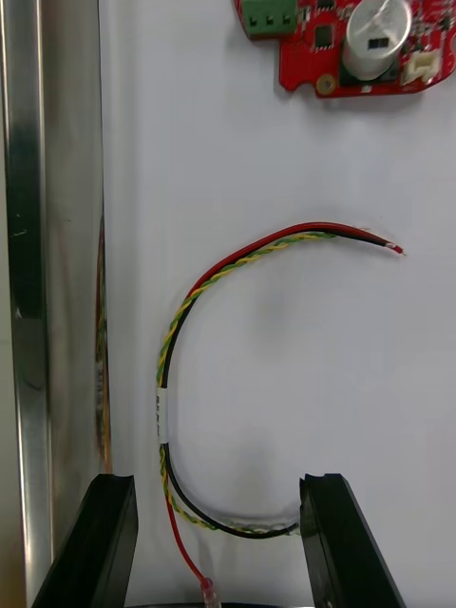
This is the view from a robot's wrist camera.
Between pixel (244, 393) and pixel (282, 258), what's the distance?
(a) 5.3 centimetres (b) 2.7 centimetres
a
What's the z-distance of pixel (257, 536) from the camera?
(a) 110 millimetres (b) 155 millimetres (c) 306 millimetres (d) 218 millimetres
b
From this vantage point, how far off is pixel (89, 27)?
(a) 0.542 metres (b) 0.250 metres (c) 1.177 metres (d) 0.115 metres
d
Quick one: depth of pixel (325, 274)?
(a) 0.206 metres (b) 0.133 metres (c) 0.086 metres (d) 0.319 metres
b
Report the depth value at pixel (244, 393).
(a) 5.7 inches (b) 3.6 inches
a
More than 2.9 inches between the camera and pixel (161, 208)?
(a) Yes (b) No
a
